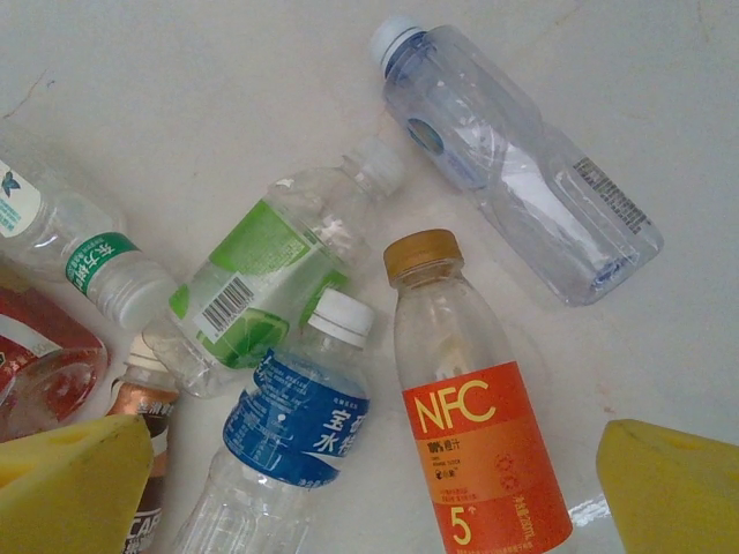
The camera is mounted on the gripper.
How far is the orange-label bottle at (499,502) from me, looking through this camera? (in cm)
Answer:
18.4 cm
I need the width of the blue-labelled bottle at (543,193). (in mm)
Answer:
50 mm
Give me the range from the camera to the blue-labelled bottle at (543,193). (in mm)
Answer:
210 mm
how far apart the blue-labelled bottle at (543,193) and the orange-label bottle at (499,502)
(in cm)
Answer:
13.6 cm
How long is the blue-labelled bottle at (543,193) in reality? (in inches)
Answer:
7.0 in
